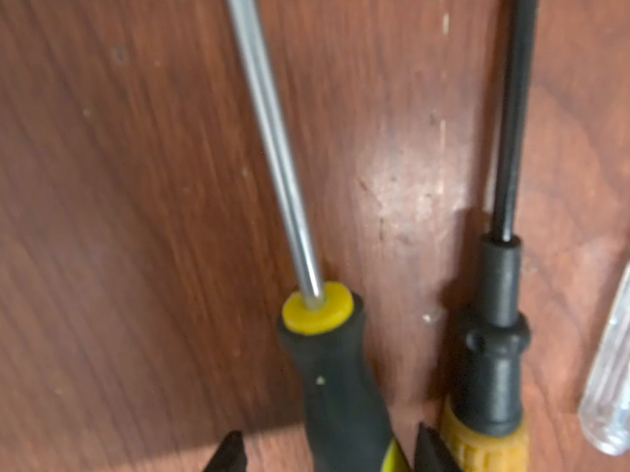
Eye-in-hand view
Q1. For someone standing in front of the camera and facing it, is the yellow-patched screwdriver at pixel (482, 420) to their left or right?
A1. Left.

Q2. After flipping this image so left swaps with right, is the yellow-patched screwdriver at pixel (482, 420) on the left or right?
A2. Left.

